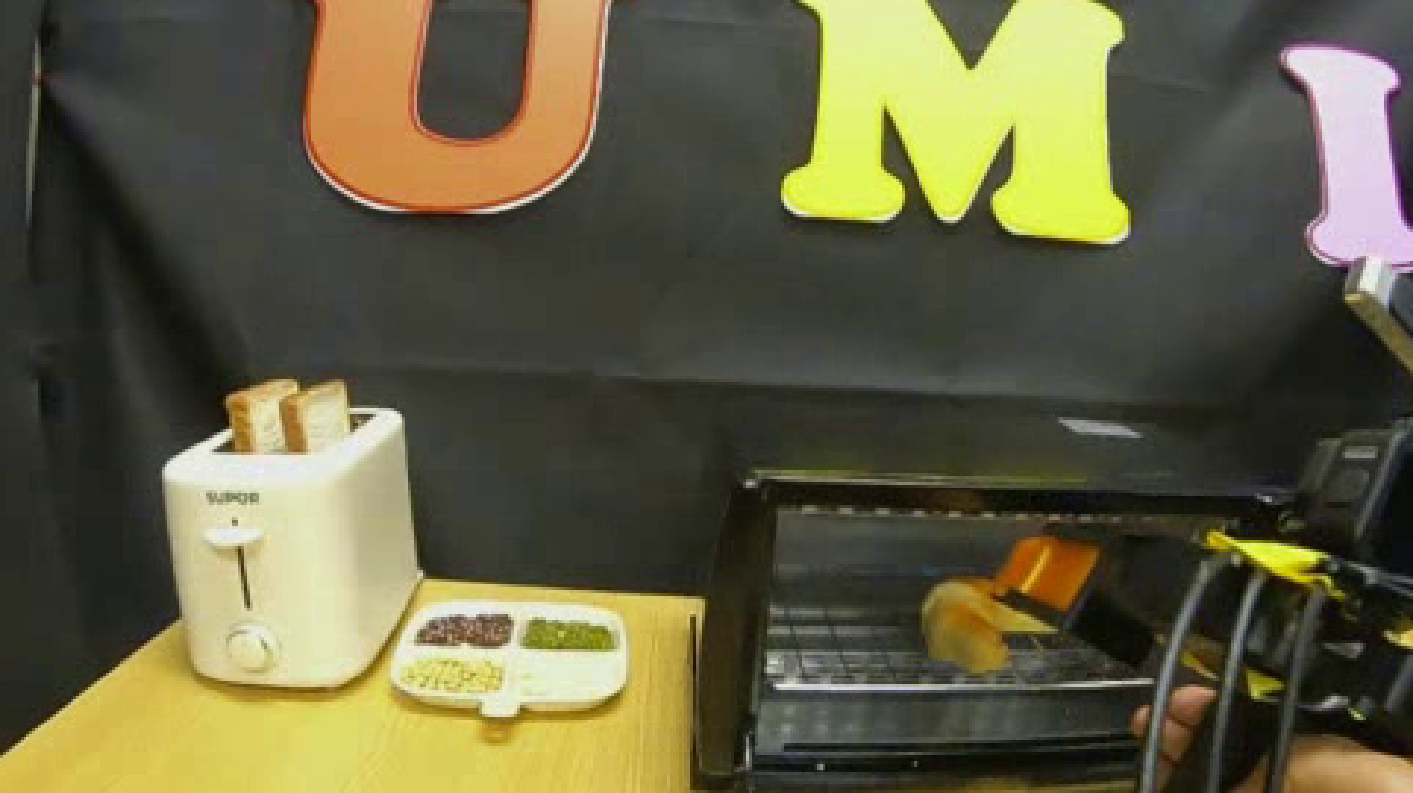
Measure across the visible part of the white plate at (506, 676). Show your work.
True size ≈ 14.8 cm
Opposite edges: (393, 655), (627, 664)
Apparent size = √((627 − 393)² + (664 − 655)²) = 234 px
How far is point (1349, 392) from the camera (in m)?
0.817
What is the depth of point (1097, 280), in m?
0.827
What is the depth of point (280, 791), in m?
0.407
